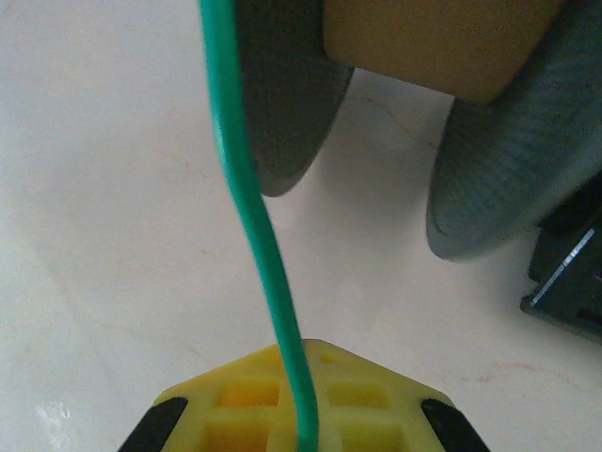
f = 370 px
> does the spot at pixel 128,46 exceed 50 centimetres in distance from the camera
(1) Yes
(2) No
(2)
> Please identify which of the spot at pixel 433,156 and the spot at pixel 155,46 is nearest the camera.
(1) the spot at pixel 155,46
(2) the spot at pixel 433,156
(2)
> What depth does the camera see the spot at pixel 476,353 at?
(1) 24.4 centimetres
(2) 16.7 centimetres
(2)
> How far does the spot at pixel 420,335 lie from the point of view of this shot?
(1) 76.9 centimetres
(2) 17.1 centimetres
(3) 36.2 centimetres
(2)
